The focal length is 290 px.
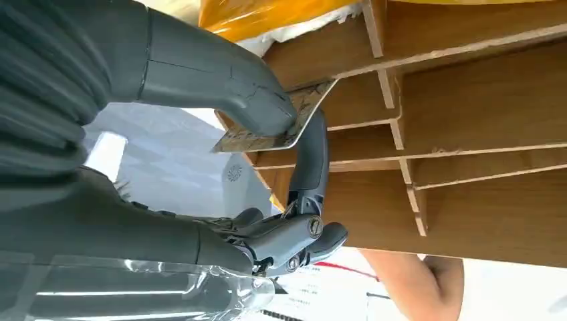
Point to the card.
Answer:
(307, 107)

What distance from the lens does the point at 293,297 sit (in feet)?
18.820
